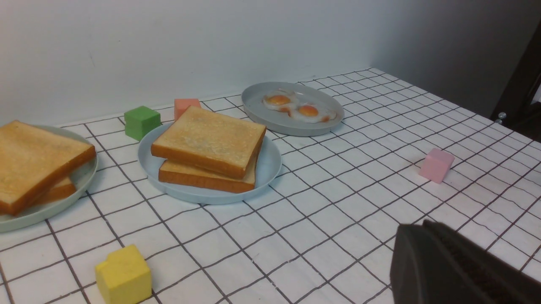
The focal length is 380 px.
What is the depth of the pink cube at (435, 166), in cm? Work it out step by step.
True span ~ 4.7 cm
Edges: (429, 179), (443, 151)
Span in the image = sqrt((443 - 429)**2 + (179 - 151)**2) = 31 px
Distance = focal length * true span / span in the image = 380 * 4.7 / 31 = 57.6 cm
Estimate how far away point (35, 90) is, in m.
0.51
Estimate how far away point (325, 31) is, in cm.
82.2
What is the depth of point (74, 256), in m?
0.36
